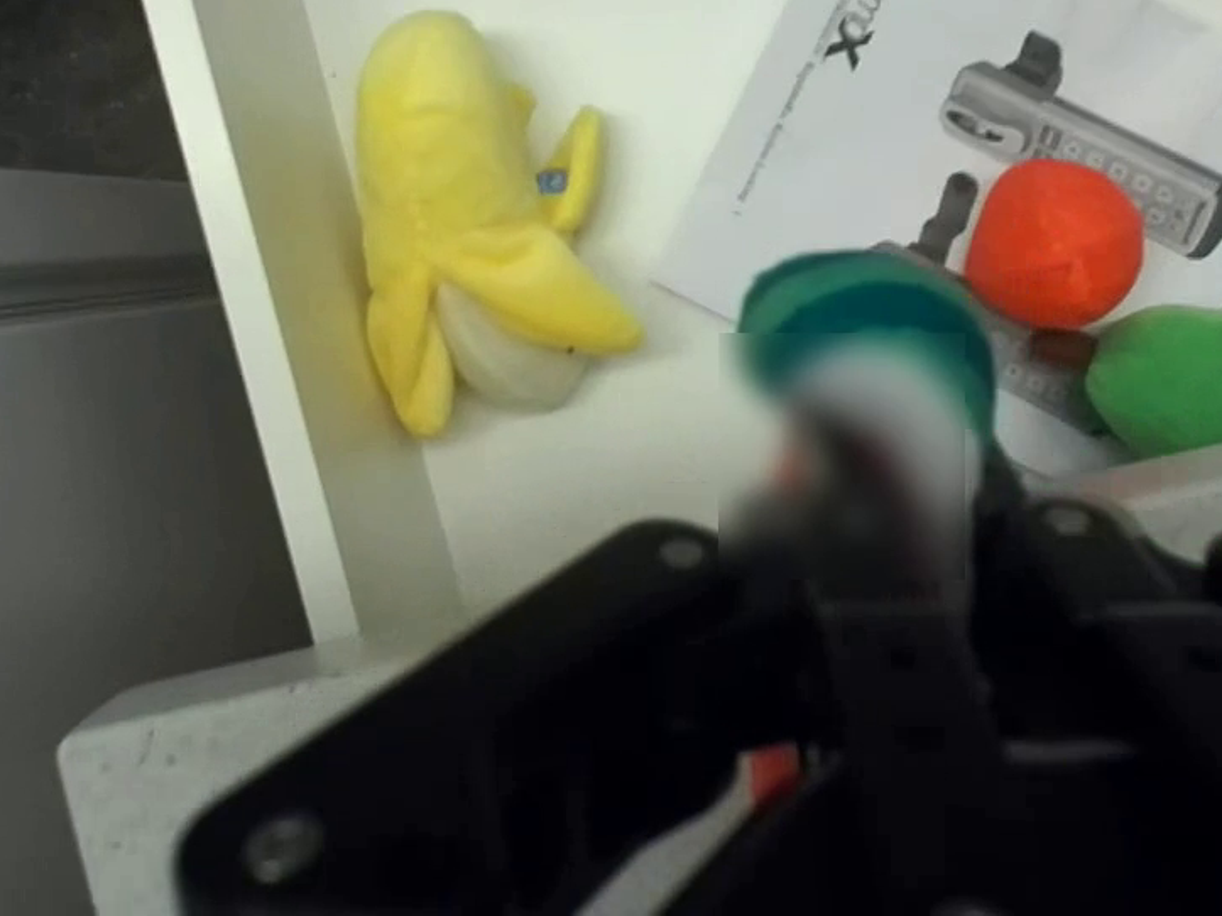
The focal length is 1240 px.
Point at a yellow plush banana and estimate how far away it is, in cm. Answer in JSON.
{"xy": [463, 225], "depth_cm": 35.4}
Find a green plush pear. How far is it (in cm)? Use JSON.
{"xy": [1207, 377], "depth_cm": 34.2}
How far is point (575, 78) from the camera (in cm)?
40.7
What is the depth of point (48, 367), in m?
0.409
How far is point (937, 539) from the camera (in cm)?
12.6
